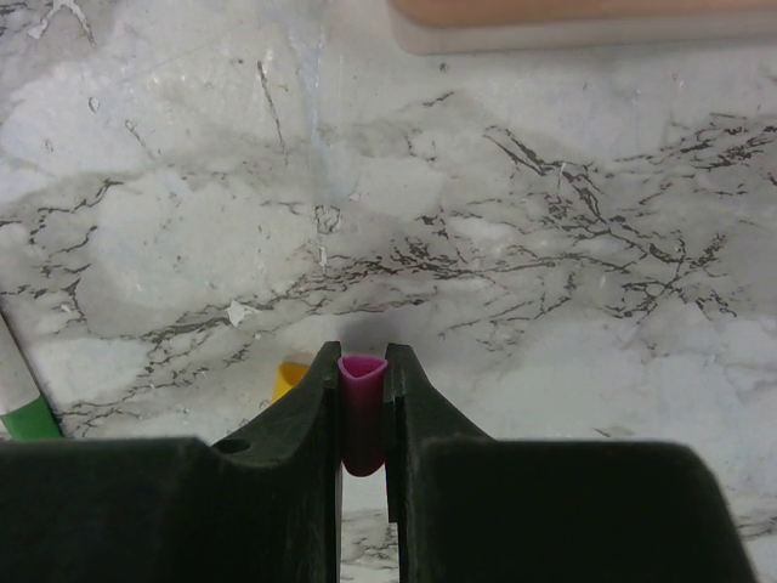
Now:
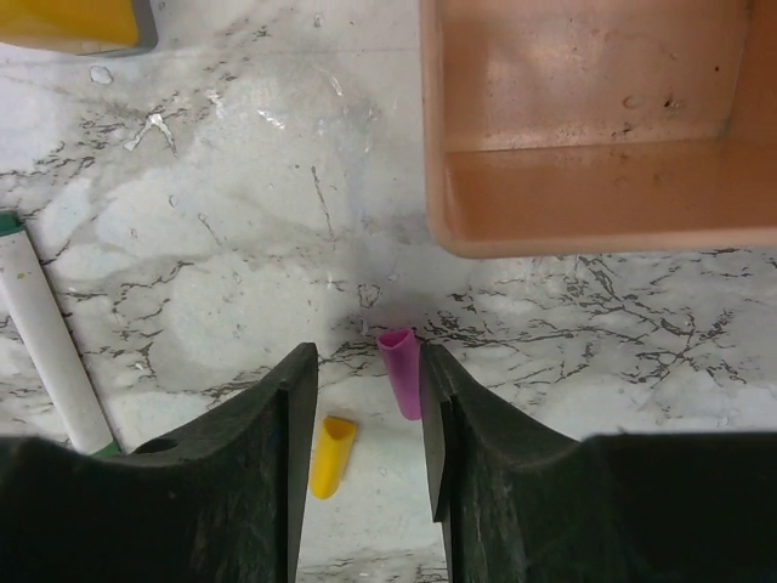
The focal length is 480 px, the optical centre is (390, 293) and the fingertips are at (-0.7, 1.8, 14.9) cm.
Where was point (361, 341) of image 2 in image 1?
[319, 274]
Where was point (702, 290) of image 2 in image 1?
[694, 211]
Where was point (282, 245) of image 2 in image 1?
[226, 160]
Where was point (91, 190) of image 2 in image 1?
out of view
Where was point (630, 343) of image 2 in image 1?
[616, 272]
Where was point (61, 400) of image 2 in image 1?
out of view
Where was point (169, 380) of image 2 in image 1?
[102, 324]
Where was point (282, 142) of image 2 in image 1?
[221, 30]
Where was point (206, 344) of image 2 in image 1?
[143, 280]
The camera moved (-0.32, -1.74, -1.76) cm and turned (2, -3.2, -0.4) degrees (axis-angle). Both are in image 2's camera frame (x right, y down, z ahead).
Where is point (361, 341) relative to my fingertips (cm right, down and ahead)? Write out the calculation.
Same point in image 1: (319, 274)
Lens distortion: small
Without the rotation = (319, 274) rotated by (-2, 3.2, 0.4) degrees = (346, 290)
Shift in y = 290 - 341 = -51 px
Pixels from centre = 290 - 293 = -3 px
Depth = (focal length * move down - pixels from centre * move ahead) / shift = (480 * (-1.74) - (-3) * (-1.76)) / (-51) = (-835.2 - 5.28) / (-51) = -840.48 / (-51) = 16.5 cm
Right of the camera = (x - centre x) * depth / focal length = (361 - 390) * 16.5 / 480 = -1.0 cm
Down from the camera = (y - centre y) * depth / focal length = (341 - 293) * 16.5 / 480 = 1.6 cm
Offset = (right, down, depth) - fingertips = (-1.0, 1.6, 16.5) - (-0.7, 1.8, 14.9) = (-0.3, -0.2, 1.6) cm
Is that point where the fingertips would close? maybe
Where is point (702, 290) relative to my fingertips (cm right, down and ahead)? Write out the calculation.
Same point in image 1: (694, 211)
Lens distortion: small
Without the rotation = (694, 211) rotated by (-2, 3.2, 0.4) degrees = (732, 228)
Shift in y = 228 - 290 = -62 px
Pixels from centre = 228 - 293 = -65 px
Depth = (focal length * move down - pixels from centre * move ahead) / shift = (480 * (-1.74) - (-65) * (-1.76)) / (-62) = (-835.2 - 114.4) / (-62) = -949.6 / (-62) = 15.3 cm
Right of the camera: about 10.1 cm
Down from the camera: about -0.1 cm
Offset = (right, down, depth) - fingertips = (10.1, -0.1, 15.3) - (-0.7, 1.8, 14.9) = (10.8, -1.9, 0.4) cm
Is that point where the fingertips would close? no
